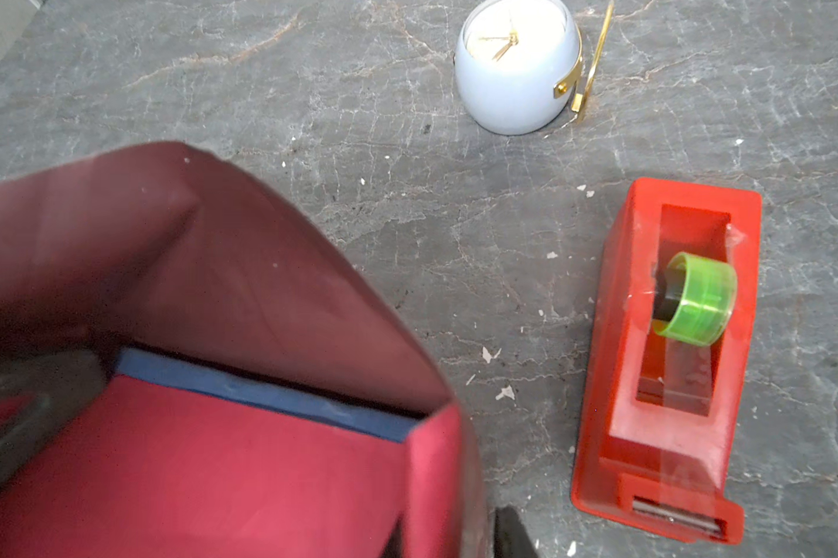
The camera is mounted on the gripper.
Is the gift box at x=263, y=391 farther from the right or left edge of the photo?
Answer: Right
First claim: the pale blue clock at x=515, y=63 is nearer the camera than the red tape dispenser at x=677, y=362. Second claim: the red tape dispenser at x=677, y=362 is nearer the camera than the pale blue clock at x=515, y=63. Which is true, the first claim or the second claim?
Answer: The second claim
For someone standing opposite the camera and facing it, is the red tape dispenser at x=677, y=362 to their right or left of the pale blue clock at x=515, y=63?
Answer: Left
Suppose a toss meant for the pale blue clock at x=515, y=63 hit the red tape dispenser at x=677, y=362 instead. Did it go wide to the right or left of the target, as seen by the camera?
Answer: Right
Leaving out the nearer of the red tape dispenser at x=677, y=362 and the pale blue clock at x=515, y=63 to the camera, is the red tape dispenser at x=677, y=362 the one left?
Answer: No
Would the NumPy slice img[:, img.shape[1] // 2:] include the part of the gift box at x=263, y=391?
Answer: No
